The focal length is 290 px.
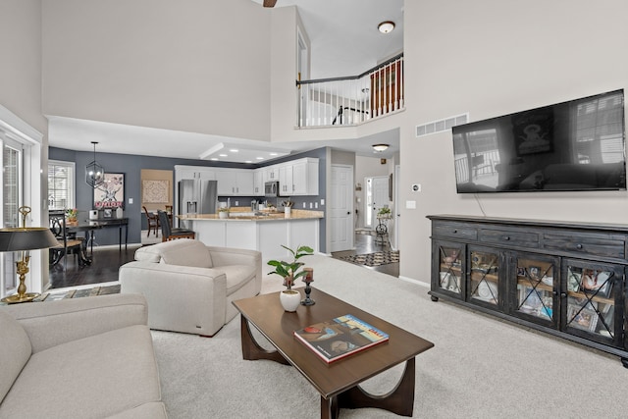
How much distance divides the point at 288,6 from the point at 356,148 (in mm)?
3202

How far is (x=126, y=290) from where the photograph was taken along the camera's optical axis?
268 centimetres

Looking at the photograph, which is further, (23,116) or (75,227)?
(75,227)

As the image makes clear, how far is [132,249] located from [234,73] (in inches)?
197

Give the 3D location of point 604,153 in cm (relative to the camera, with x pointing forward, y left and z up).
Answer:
(244, -245, 47)

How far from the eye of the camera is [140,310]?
1.86 m

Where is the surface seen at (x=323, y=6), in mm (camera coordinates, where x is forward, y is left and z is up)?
(5664, -182, 3975)

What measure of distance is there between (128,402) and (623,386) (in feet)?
9.66

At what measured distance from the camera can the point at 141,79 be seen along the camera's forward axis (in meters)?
4.64

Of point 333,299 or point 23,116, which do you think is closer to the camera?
point 333,299

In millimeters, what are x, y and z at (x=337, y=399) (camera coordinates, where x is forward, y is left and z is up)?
(1622, -129, -1067)

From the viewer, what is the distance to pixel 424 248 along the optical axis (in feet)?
13.8

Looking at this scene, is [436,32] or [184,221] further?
[184,221]

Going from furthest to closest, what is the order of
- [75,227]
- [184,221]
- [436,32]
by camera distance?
[184,221] → [75,227] → [436,32]

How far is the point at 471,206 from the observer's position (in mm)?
3605

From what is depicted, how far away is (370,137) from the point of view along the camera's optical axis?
18.3 feet

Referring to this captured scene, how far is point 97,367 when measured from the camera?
1327 mm

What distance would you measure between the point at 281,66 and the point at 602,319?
5988 millimetres

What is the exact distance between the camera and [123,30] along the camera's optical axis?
177 inches

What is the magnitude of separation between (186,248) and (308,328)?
6.65ft

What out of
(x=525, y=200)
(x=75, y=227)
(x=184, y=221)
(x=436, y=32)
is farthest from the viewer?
(x=184, y=221)

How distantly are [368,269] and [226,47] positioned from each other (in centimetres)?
485

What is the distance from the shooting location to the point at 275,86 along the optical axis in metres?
5.90
